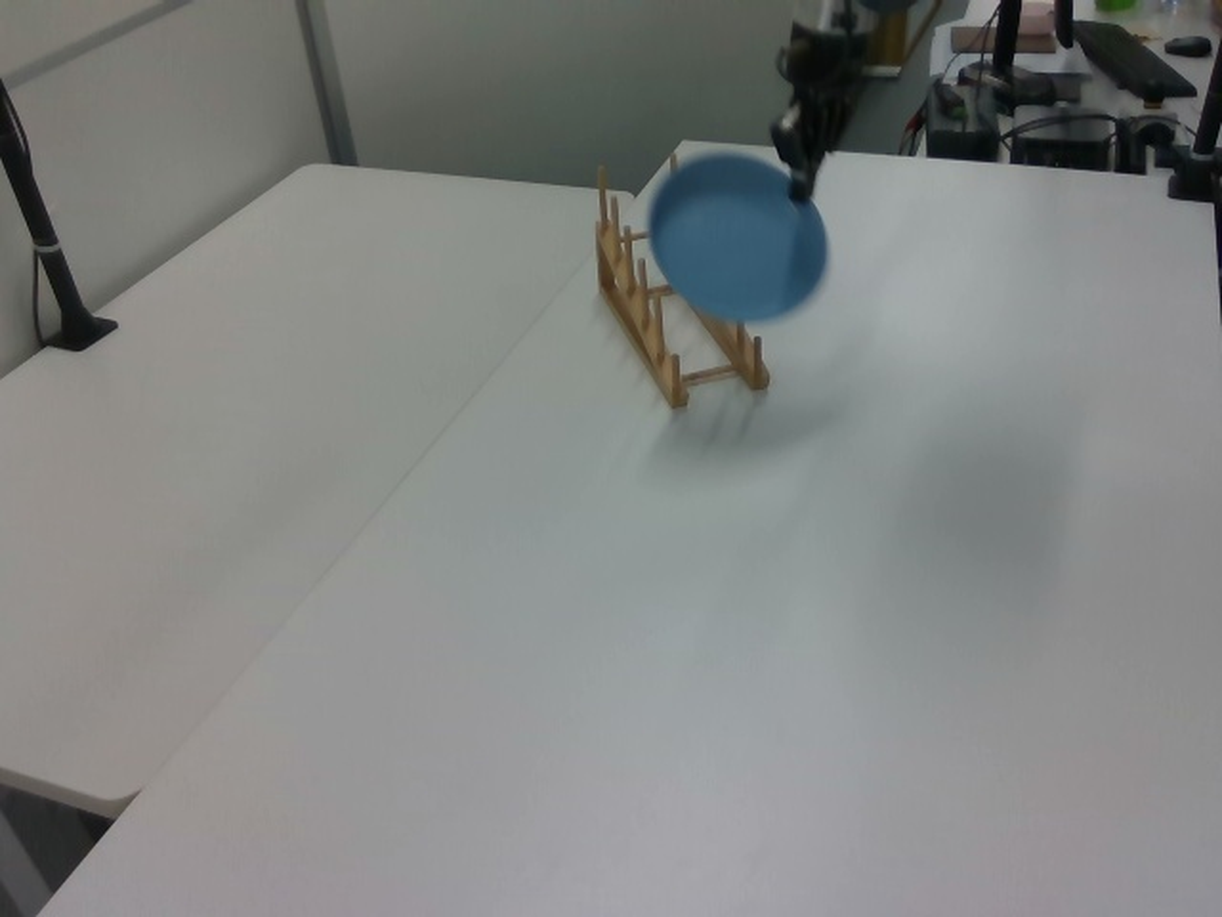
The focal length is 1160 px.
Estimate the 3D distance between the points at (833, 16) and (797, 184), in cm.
18.5
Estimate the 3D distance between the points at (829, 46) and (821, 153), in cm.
12.4
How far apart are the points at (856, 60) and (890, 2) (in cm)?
16.0
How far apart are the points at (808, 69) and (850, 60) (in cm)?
4.1
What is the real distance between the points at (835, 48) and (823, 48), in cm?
1.1
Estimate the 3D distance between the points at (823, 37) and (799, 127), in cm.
9.3
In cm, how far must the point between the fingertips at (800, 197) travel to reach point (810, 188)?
1.9
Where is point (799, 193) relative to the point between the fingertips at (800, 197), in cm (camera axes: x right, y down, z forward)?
-0.5, 0.0, -2.0
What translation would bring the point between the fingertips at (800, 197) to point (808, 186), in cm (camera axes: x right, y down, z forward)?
0.4, -0.7, -2.2
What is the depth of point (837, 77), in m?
1.132
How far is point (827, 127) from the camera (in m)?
1.196
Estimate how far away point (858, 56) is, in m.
1.131
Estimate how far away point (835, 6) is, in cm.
108.5
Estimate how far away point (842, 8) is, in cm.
108.5
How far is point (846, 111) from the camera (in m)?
1.221
